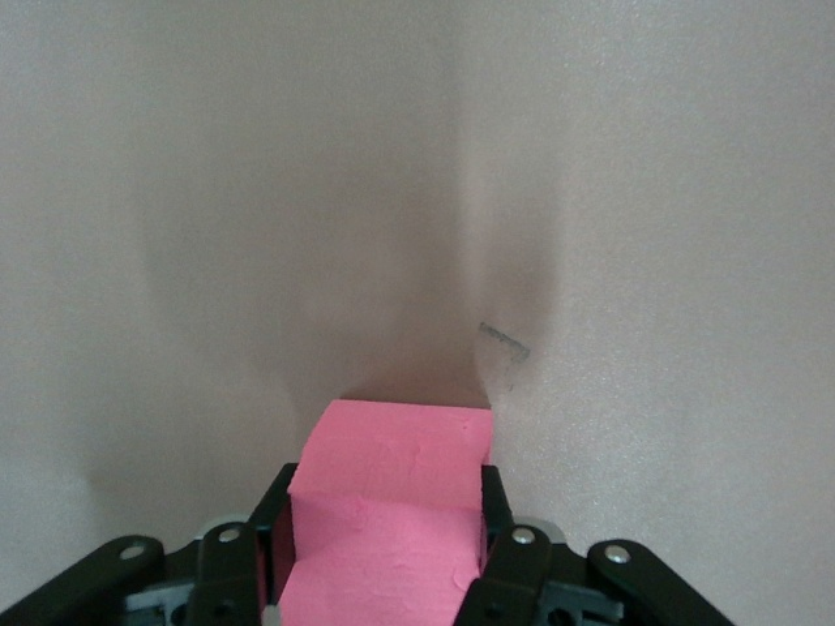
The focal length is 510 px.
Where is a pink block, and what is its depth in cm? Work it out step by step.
Position in the image: (386, 483)
Endpoints: (293, 511), (482, 524)
Span in the image = √((482 - 293)² + (524 - 511)²) = 189 px
Real span ≈ 5.0 cm
Distance from the camera = focal length × real span / span in the image = 510 × 5.0 / 189 = 13.5 cm
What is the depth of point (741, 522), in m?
0.18
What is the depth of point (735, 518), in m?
0.18
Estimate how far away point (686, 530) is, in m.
0.18
